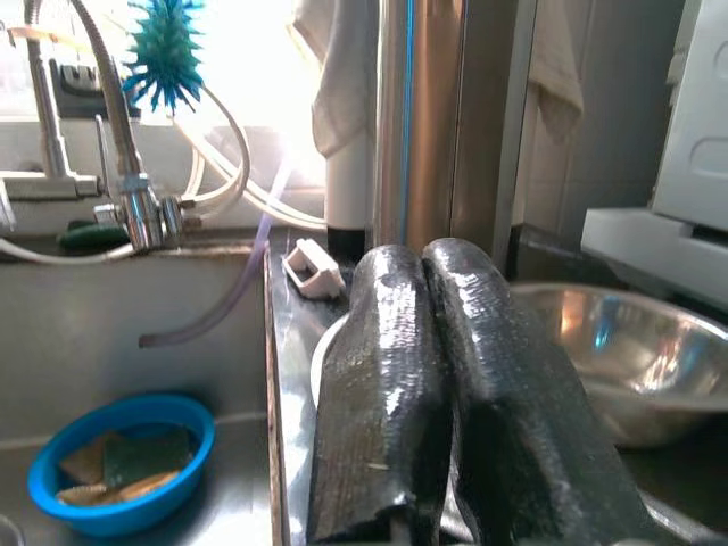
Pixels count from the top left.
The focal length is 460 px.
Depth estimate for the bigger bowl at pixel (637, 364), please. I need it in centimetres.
approximately 21 cm
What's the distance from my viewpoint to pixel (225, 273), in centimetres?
approximately 49 cm
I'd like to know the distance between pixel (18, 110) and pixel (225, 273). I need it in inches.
approximately 11 in
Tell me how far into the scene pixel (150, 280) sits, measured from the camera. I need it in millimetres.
approximately 483 mm
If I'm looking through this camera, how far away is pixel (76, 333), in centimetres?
approximately 48 cm
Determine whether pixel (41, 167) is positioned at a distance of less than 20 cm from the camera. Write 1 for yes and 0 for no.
0
